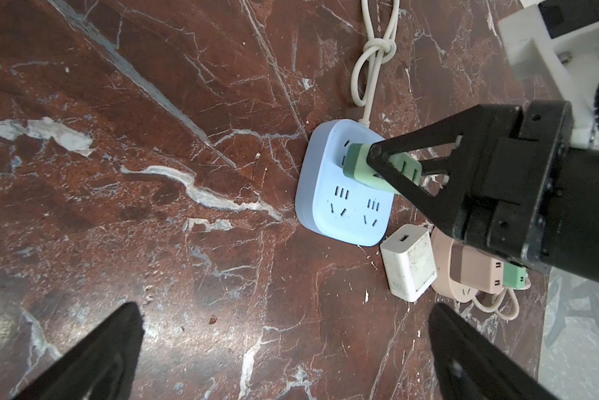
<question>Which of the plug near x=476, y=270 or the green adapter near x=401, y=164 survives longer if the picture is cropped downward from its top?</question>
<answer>the plug</answer>
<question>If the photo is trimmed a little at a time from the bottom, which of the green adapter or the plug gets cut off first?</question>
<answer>the plug</answer>
